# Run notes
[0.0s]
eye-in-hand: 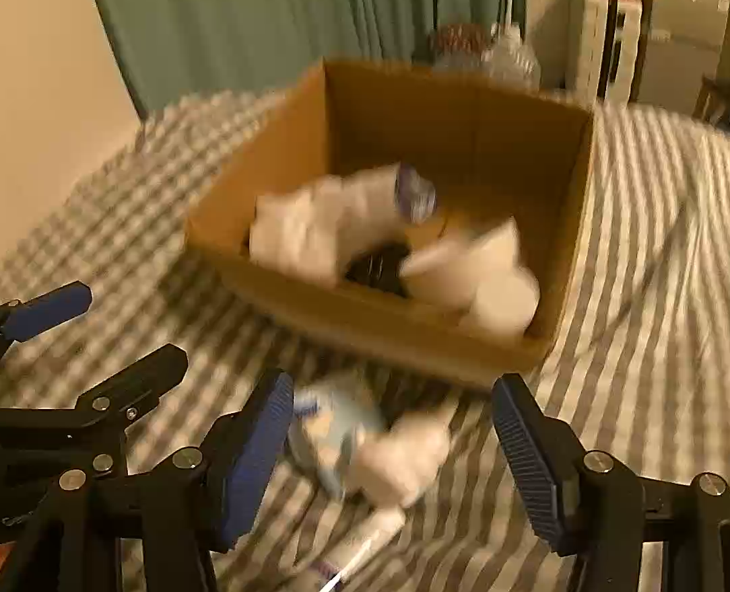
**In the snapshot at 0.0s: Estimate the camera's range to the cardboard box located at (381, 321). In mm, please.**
204

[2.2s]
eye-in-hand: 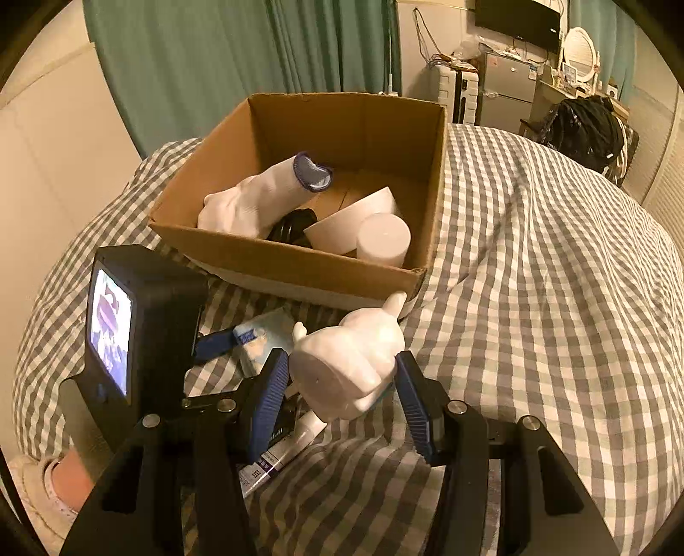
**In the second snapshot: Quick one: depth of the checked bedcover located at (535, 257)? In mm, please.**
216

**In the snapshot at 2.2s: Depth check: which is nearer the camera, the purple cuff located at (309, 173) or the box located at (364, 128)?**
purple cuff

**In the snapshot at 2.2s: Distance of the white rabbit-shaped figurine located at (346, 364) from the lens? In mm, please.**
104

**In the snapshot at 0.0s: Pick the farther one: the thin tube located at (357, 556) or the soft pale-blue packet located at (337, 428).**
soft pale-blue packet

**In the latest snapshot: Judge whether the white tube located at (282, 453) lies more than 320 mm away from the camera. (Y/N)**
N

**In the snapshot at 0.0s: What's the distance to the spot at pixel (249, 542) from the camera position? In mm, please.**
223

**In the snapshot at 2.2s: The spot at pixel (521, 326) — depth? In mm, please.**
162

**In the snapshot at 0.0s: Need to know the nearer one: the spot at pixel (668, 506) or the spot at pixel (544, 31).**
spot at pixel (668, 506)

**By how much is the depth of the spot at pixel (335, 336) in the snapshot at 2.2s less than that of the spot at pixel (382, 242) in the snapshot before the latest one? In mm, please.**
153

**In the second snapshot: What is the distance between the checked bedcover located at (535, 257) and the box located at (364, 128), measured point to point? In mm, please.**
224

